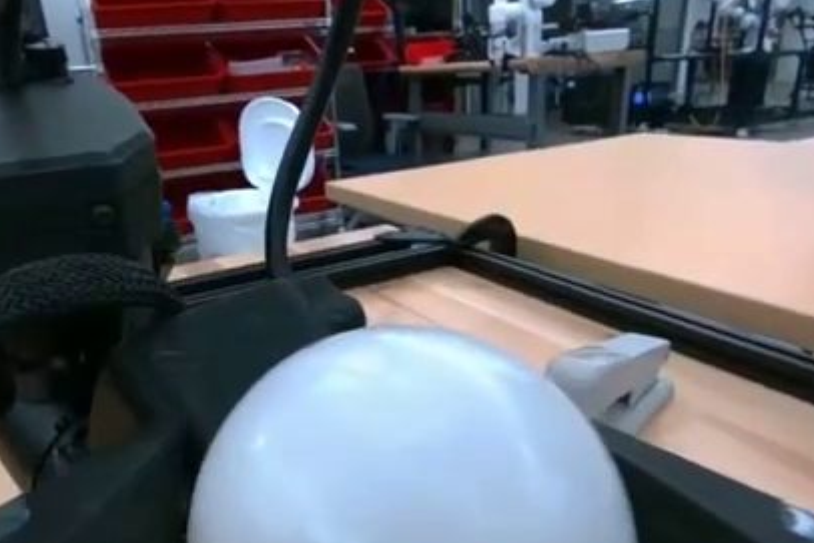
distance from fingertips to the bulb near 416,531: 4 cm
